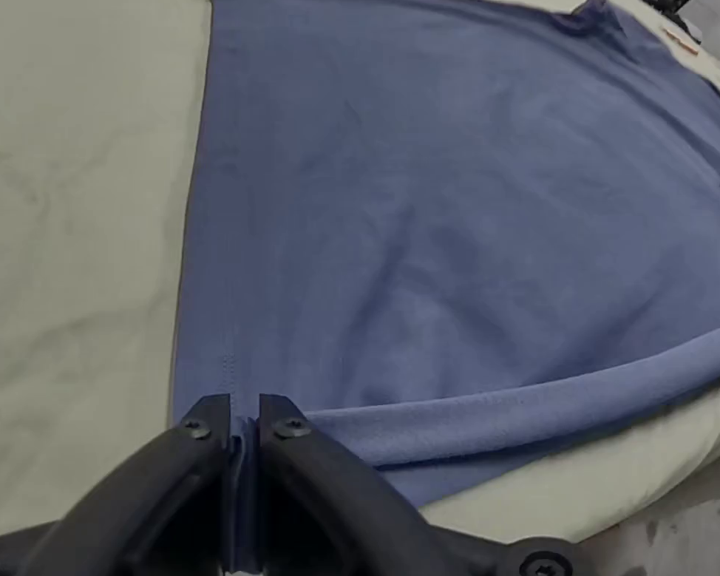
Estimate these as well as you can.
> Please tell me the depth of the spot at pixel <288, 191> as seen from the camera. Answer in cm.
Relative to the camera, the spot at pixel <288, 191> sits at a depth of 19.3 centimetres.
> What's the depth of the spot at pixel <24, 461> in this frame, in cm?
From the lens, the spot at pixel <24, 461> is about 10.5 centimetres away.
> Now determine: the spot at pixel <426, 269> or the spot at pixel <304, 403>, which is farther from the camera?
Between the spot at pixel <426, 269> and the spot at pixel <304, 403>, the greater distance from the camera belongs to the spot at pixel <426, 269>.
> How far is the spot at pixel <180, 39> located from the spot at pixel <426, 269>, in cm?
The estimated distance from the spot at pixel <426, 269> to the spot at pixel <180, 39> is 25.8 centimetres.
